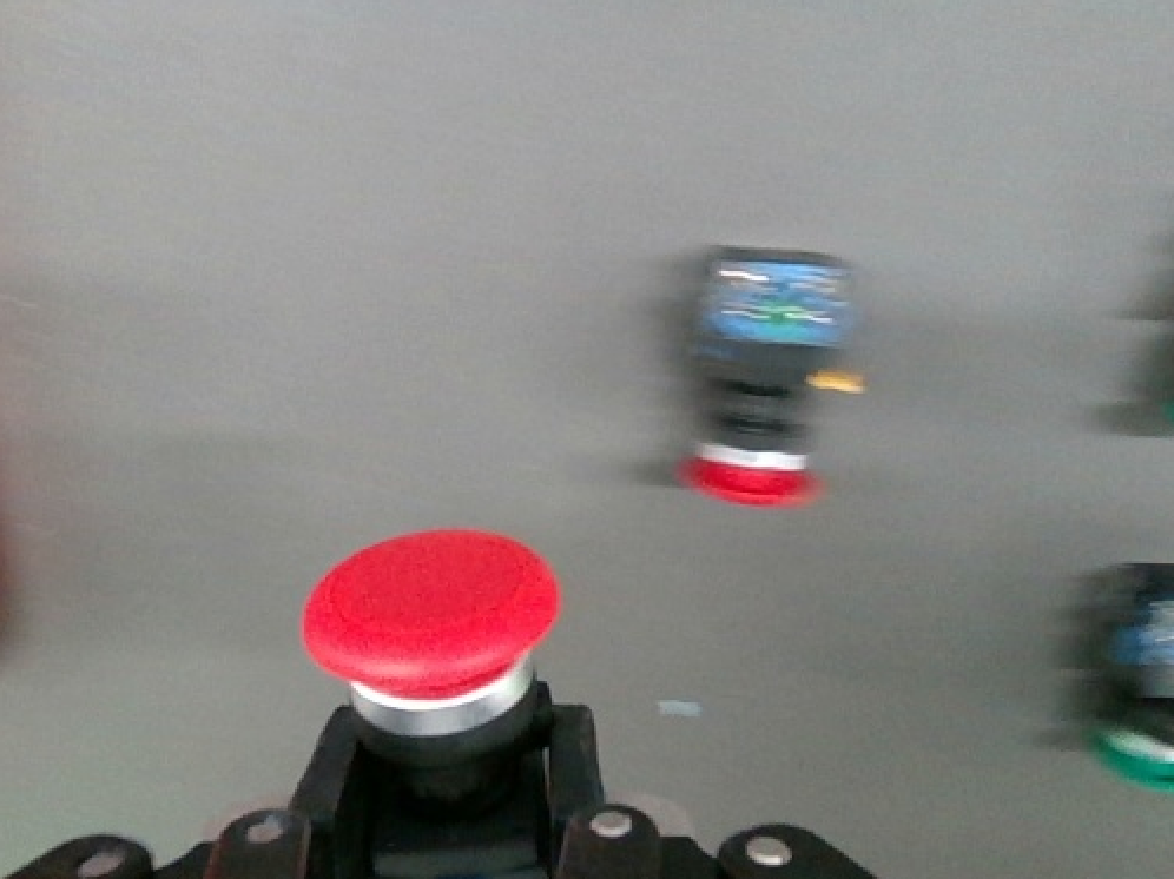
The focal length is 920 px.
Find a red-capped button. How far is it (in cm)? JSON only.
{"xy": [432, 613], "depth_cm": 14.4}
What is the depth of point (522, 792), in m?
0.149
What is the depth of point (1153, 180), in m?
0.277
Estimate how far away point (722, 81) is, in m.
0.271
